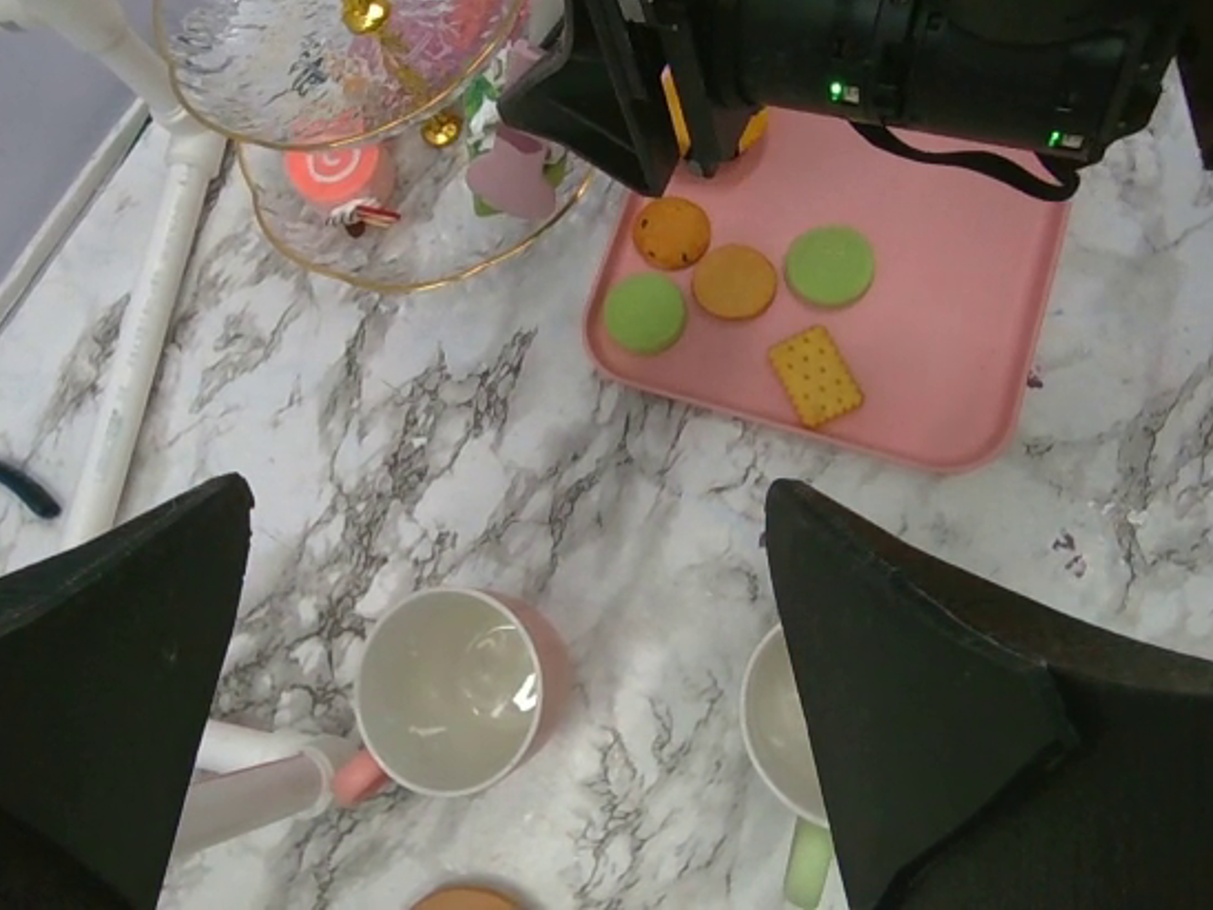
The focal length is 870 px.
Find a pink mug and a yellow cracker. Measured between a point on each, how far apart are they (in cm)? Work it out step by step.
Pink mug: pixel (465, 671), depth ~ 43.9 cm
Yellow cracker: pixel (811, 368), depth ~ 44.2 cm
Difference in the image plane ~ 23.3 cm
Depth difference = 44.2 - 43.9 = 0.3 cm
Distance = sqrt(difference in the image plane**2 + depth difference**2) = sqrt(23.3**2 + 0.3**2) = 23.3 cm
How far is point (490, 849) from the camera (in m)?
0.430
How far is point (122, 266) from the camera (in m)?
0.574
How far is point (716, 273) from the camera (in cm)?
46.7
